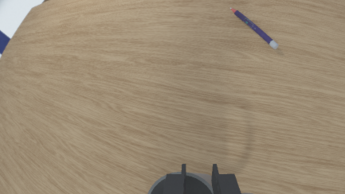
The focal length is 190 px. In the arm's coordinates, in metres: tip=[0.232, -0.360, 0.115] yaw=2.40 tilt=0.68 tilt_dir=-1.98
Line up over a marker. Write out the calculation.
Marker: pixel (256, 28)
Spot straight below the gripper: (213, 173)
Error right in the picture ≈ 0.090 m
Error up in the picture ≈ 0.242 m
Picture right, in the arm's axes = (cos(yaw), sin(yaw)) = (cos(2.40), sin(2.40)) = (-0.737, 0.675)
Picture up, in the arm's axes = (-sin(yaw), cos(yaw)) = (-0.675, -0.737)
Move = error right × picture right + error up × picture up = 0.090 × (-0.737, 0.675) + 0.242 × (-0.675, -0.737) = (-0.230, -0.118) m
New position = tip + move = (0.232, -0.360) + (-0.230, -0.118) = (0.002, -0.478) m
Length of the move = √((-0.230)² + (-0.118)²) = 0.259 m
Lined up before the move (within 0.02 m)? 0.259 ≥ 0.02, so no
